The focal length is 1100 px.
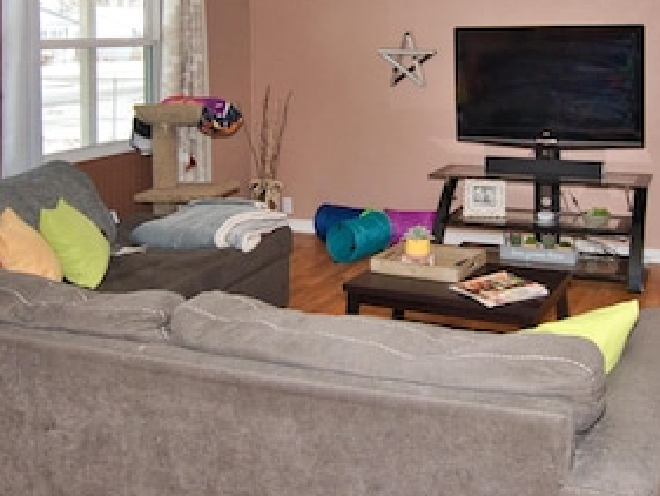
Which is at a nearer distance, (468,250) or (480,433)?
(480,433)

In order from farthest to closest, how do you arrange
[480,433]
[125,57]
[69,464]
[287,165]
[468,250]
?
1. [287,165]
2. [125,57]
3. [468,250]
4. [69,464]
5. [480,433]

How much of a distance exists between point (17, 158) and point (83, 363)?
319 centimetres

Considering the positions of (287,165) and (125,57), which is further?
(287,165)

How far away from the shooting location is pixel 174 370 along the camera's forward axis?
229 centimetres

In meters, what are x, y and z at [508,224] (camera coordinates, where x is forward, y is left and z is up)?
(6.49, -1.04, 0.14)

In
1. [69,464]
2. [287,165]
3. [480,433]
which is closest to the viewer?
[480,433]

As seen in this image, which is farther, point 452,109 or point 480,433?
point 452,109

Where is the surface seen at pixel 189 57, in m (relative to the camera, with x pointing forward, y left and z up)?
(6.76, 0.88, 1.18)

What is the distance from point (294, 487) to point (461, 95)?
5.11 meters

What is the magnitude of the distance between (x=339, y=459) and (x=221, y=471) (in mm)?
264

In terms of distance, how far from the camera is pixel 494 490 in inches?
80.0

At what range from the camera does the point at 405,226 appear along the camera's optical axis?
7268 mm

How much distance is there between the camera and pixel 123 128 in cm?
668

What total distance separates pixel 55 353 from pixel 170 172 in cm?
379

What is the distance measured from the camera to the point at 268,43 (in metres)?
7.78

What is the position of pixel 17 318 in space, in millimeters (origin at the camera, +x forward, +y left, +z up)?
(2519, 719, -161)

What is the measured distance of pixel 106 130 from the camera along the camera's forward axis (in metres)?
6.52

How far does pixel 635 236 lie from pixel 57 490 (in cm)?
448

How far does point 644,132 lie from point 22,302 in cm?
502

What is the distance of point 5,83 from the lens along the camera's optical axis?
207 inches

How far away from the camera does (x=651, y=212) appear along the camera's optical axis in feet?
22.7

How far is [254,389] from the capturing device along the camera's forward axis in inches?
87.0
